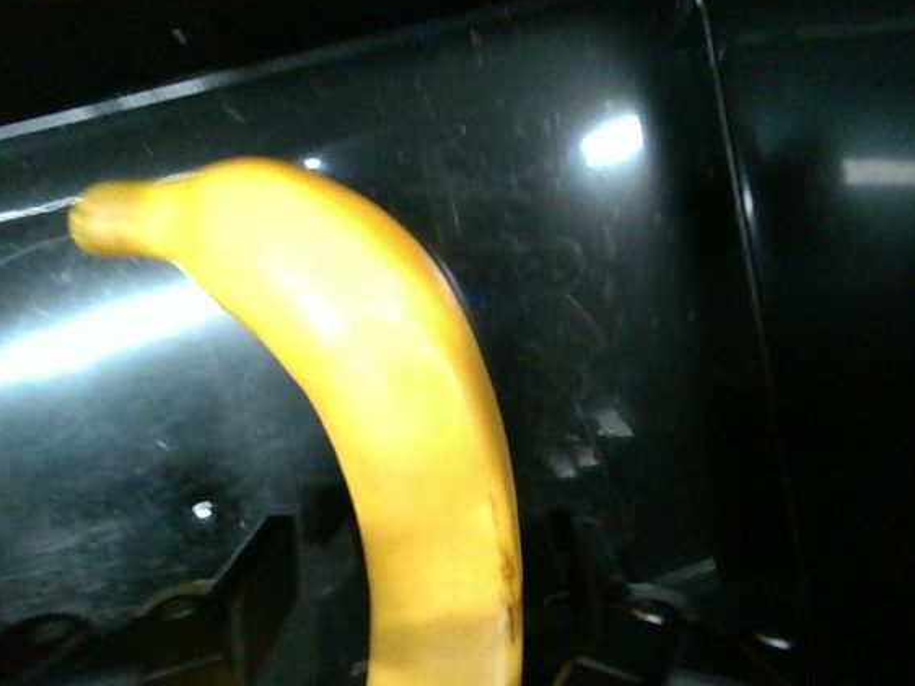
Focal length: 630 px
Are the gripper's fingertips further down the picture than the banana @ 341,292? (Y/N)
Y
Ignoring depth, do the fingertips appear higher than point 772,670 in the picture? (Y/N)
Y
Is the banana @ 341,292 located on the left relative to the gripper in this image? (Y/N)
Y
